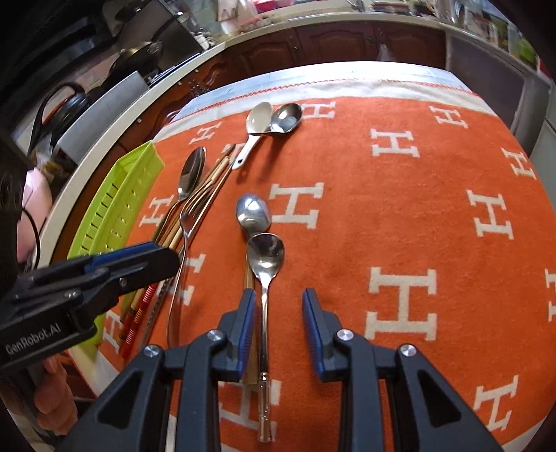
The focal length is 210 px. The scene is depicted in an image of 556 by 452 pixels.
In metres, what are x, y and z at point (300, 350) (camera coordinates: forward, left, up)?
(0.114, -0.013, -0.066)

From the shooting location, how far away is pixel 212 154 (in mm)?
245

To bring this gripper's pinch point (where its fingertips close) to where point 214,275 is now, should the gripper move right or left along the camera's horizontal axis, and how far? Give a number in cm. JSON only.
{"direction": "left", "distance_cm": 5.1}

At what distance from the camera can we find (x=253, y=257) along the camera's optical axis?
144mm

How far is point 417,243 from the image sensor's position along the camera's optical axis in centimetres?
12.1

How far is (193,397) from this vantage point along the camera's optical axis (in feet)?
0.149

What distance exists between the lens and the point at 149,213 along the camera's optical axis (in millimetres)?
233

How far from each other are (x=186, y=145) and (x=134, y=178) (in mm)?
102

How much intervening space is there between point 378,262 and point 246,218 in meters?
0.098

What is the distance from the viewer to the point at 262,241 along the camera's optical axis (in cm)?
14.6

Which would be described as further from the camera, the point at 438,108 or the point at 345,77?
the point at 345,77

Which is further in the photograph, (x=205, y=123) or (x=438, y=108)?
(x=205, y=123)

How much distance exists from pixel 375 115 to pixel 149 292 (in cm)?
30.0

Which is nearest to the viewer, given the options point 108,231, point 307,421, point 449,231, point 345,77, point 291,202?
point 307,421

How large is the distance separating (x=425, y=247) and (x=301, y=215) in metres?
0.094

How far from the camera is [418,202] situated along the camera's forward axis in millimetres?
133

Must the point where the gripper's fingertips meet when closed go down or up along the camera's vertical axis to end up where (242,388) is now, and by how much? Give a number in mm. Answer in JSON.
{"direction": "down", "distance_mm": 59}

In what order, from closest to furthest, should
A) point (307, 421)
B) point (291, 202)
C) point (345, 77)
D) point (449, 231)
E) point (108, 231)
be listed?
point (307, 421) → point (449, 231) → point (291, 202) → point (108, 231) → point (345, 77)

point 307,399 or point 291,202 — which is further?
point 291,202

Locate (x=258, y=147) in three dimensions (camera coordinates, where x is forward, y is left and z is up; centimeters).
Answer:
(22.0, 2.2, 10.3)

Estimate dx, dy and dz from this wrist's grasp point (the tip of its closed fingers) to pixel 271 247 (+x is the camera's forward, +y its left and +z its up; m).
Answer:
(0.016, 0.006, 0.031)

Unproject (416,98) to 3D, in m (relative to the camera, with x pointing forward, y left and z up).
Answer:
(0.194, -0.186, 0.192)

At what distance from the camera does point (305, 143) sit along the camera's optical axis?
0.201 m

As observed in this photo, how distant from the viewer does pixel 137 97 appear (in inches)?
16.60

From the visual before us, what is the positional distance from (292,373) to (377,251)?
9.3 centimetres

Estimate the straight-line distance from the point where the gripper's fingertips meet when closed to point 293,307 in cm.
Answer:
1.0

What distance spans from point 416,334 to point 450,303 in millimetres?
31
